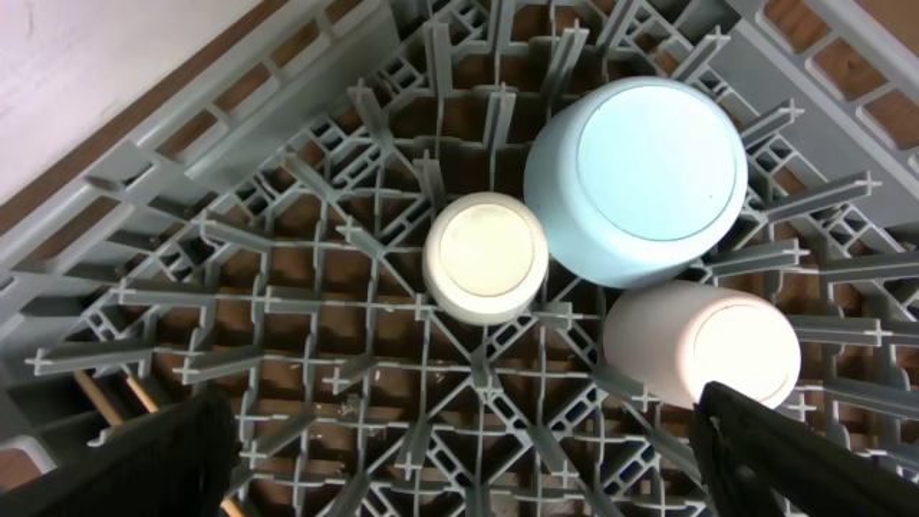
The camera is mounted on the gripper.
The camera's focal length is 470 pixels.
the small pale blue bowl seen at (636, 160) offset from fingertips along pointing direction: 160 millimeters.
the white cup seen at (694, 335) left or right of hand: Right.
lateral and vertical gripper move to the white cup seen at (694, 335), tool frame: Right: 112 millimeters, then down: 54 millimeters.
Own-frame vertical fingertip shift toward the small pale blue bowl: Up.
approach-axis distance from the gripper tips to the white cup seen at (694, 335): 113 millimeters.
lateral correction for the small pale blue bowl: Right.
